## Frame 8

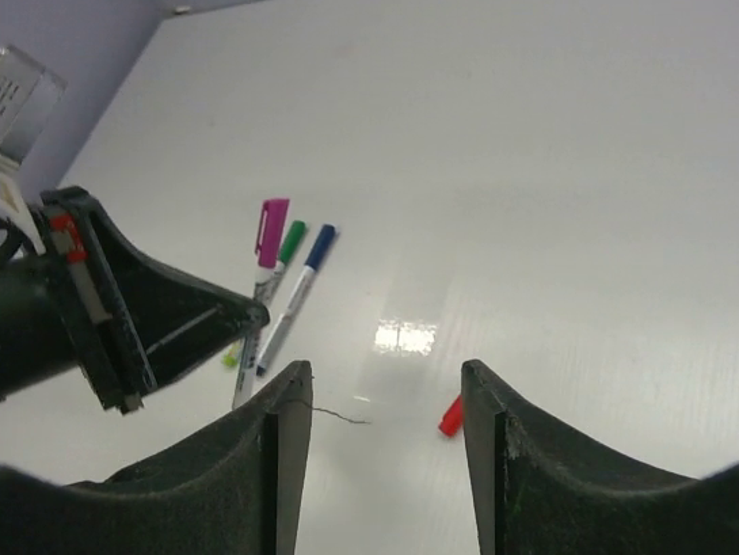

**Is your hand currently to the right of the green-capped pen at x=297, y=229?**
Yes.

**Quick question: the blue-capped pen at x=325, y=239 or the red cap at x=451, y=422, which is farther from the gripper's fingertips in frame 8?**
blue-capped pen

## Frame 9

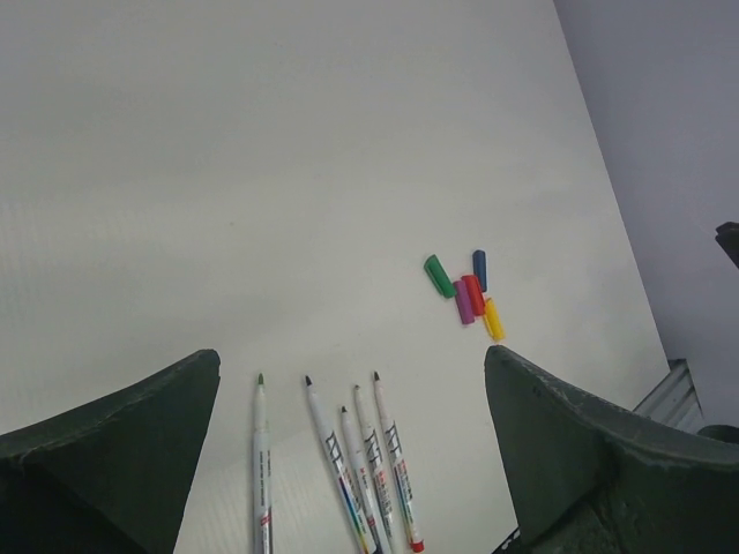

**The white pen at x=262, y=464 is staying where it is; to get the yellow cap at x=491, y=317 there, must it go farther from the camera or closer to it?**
closer

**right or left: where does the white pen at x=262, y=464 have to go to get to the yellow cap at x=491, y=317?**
right

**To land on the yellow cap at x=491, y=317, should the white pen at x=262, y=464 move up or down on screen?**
up

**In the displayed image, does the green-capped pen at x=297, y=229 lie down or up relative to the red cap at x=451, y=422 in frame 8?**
up

